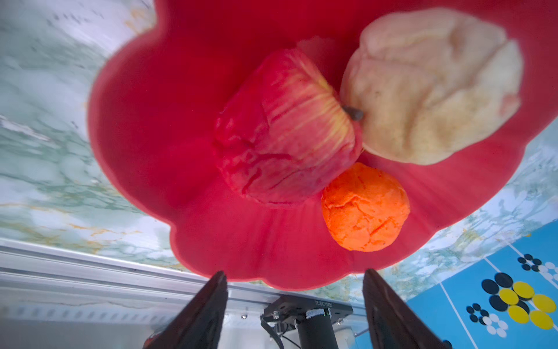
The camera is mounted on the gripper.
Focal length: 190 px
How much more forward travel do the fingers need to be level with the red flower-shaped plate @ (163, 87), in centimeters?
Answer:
2.0 centimeters.
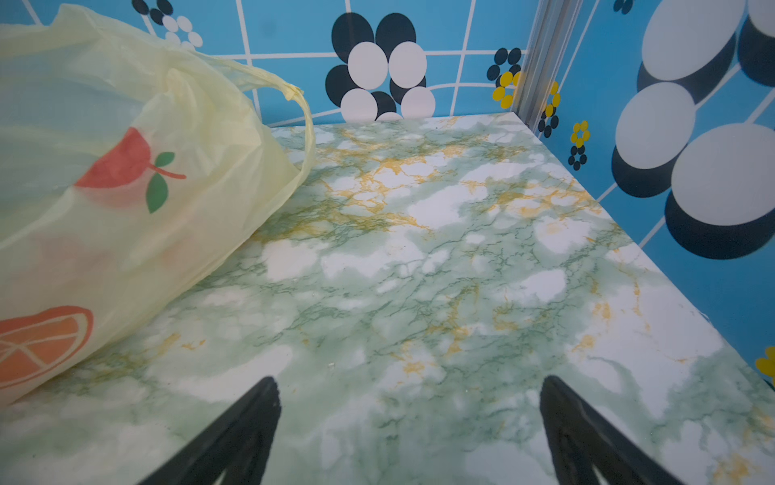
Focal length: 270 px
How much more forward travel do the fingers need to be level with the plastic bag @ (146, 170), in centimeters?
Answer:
8.0 centimeters.
